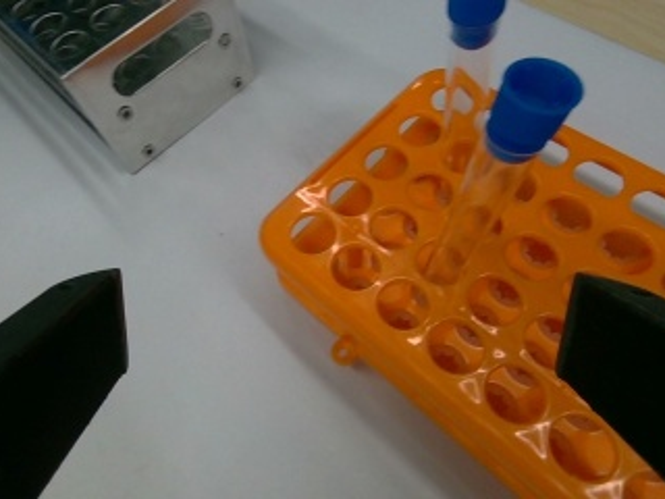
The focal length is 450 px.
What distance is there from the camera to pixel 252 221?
9.49 inches

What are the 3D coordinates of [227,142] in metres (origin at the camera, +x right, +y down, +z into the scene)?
(-0.064, -0.064, 0.268)

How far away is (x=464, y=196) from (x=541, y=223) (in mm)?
57

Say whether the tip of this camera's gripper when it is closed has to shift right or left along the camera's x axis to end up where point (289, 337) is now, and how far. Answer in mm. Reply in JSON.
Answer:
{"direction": "left", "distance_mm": 20}

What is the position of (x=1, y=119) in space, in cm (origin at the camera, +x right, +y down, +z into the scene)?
(-23.1, -9.1, 29.5)

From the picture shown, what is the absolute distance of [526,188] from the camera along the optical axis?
0.185m

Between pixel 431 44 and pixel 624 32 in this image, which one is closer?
pixel 431 44

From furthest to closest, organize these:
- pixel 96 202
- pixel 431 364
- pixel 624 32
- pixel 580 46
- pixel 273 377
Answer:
1. pixel 624 32
2. pixel 580 46
3. pixel 96 202
4. pixel 273 377
5. pixel 431 364

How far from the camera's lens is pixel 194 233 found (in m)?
0.241

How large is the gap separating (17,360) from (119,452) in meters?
0.163

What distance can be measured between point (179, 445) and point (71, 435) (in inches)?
5.36

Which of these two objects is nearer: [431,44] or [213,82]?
[213,82]

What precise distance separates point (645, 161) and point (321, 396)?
7.84 inches

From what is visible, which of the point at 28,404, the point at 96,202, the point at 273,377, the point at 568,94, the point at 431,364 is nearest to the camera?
the point at 28,404

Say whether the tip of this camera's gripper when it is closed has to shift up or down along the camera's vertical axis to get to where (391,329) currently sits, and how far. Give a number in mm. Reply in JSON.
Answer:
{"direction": "down", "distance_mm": 21}

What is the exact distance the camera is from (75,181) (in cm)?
26.4

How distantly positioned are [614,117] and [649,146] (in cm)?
2.3

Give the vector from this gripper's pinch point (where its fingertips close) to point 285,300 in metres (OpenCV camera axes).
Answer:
(-0.022, 0.018, 0.106)

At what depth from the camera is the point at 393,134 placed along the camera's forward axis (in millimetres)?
198

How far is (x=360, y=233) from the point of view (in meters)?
0.177

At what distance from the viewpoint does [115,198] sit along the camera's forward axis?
0.840ft

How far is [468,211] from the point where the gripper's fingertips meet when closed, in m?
0.050

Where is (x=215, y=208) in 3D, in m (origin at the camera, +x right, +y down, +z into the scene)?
(-0.066, -0.023, 0.247)

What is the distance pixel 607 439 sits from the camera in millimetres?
142

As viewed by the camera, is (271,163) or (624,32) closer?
(271,163)

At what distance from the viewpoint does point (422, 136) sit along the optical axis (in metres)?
0.200

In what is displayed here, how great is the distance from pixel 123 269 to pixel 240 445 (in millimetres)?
112
